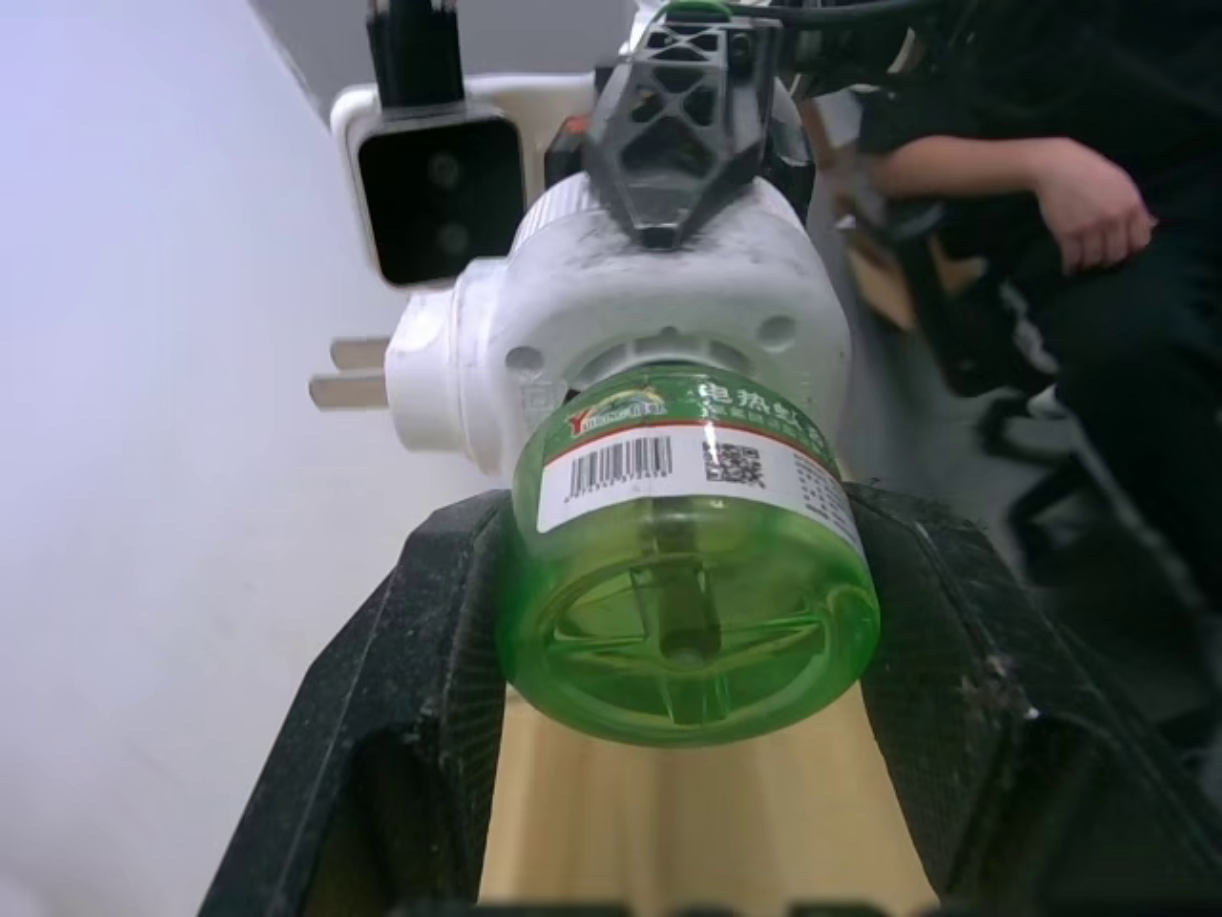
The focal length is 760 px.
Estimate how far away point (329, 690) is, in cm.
6.3
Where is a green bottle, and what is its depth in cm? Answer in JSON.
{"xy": [690, 597], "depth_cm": 7.7}
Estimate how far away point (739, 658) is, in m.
0.083
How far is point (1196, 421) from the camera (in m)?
0.883
